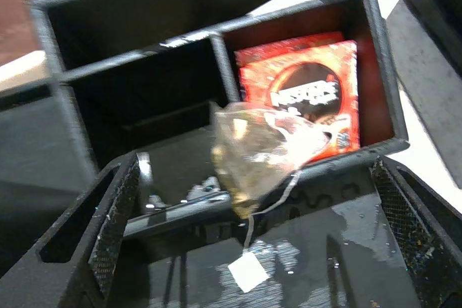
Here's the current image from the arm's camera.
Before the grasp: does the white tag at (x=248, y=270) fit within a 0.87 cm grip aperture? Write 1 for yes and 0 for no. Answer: 0
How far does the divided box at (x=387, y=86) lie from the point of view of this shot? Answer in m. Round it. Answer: About 0.17 m.
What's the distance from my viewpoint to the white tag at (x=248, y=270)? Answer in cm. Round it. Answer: I'd say 22 cm.
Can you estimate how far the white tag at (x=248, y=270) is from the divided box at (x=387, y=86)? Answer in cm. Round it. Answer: Around 14 cm.
